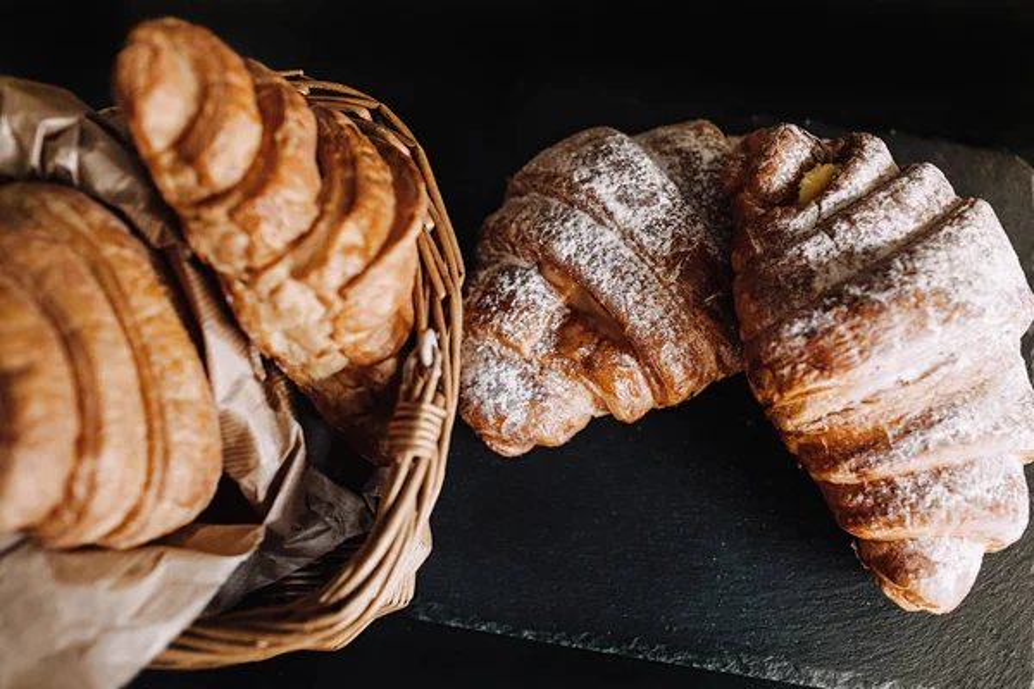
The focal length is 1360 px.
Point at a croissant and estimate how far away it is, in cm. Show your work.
Location: (283, 212)
Endpoints: (155, 23), (393, 378)
Size in pixels = √((393 - 155)² + (378 - 23)²) = 427 px
Physical size ≈ 14.5 cm
Distance from the camera = focal length × physical size / size in pixels = 1360 × 14.5 / 427 = 46.2 cm
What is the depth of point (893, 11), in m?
0.655
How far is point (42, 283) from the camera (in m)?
0.445
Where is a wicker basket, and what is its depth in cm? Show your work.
Location: (411, 474)
Endpoints: (312, 650), (421, 148)
Size in pixels = √((421 - 312)² + (650 - 148)²) = 514 px
Physical size ≈ 18.2 cm
Distance from the camera = focal length × physical size / size in pixels = 1360 × 18.2 / 514 = 48.2 cm
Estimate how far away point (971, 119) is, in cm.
67.1
